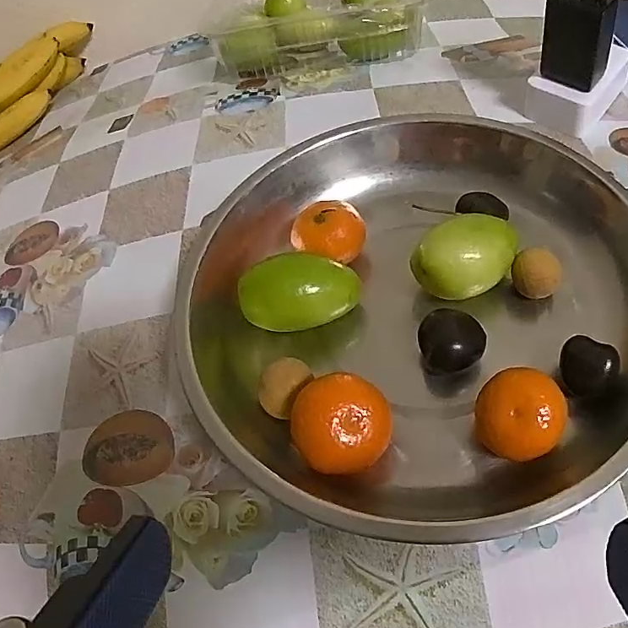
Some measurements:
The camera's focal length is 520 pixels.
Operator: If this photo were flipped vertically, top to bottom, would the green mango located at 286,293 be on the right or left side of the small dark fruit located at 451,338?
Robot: Left
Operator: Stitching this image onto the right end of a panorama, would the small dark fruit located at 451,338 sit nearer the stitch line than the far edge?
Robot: No
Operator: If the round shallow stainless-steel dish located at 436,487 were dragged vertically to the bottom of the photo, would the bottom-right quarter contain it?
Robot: Yes
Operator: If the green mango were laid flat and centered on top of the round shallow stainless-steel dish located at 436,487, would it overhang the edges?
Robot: No
